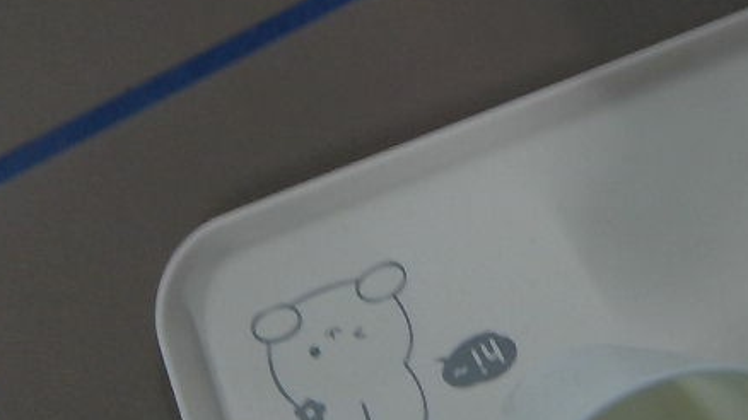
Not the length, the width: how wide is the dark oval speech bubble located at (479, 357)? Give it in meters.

0.016 m.

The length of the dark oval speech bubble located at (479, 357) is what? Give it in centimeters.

2.8 cm.

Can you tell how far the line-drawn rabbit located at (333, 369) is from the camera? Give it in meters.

0.289 m.

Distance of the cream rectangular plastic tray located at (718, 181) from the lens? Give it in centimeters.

30.0 cm.

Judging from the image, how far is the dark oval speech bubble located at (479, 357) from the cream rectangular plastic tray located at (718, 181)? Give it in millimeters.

111 mm.

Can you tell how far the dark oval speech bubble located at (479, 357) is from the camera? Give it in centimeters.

28.9 cm.

